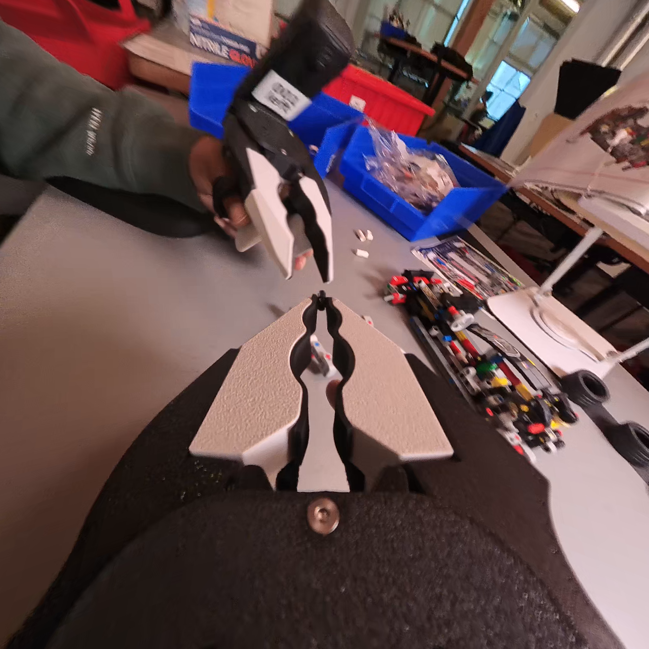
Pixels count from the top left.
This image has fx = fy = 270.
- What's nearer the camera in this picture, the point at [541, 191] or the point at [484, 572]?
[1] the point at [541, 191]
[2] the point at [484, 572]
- [2]
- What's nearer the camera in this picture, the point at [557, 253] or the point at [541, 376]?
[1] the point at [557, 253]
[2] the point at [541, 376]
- [2]
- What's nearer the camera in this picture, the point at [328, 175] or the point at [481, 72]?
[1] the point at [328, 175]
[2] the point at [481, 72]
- [1]
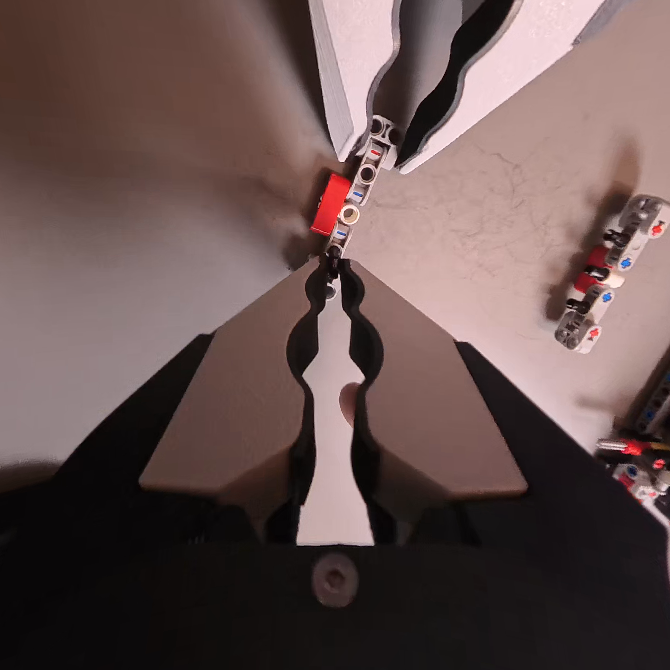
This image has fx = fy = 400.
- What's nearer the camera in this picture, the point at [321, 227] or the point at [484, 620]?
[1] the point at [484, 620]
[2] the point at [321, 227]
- [1]
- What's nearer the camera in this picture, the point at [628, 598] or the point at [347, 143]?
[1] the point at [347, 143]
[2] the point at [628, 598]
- [2]
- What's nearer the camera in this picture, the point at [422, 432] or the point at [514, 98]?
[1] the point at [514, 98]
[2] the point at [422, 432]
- [2]
